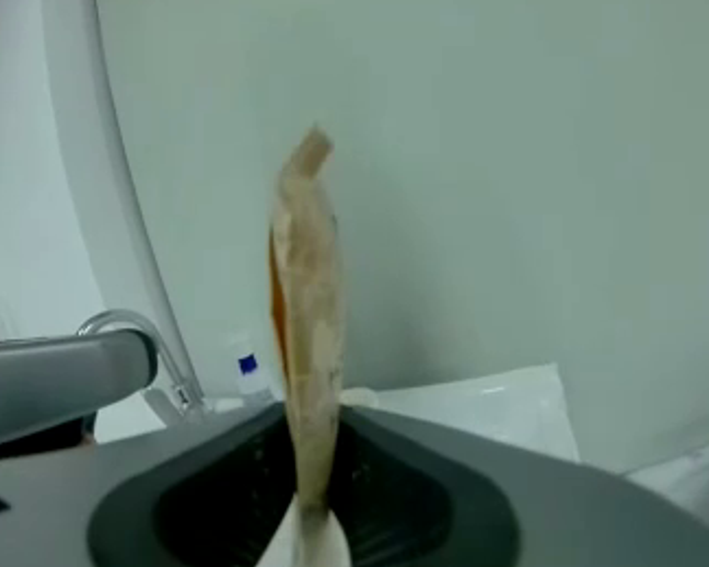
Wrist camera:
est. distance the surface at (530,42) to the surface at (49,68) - 96.1 centimetres
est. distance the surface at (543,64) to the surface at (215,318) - 73.9 centimetres
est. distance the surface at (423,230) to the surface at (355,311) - 17.8 centimetres
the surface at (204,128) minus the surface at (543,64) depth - 19.1 centimetres
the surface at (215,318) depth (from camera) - 67.3 centimetres
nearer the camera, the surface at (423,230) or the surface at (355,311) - The surface at (423,230)
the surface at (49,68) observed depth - 47.8 centimetres
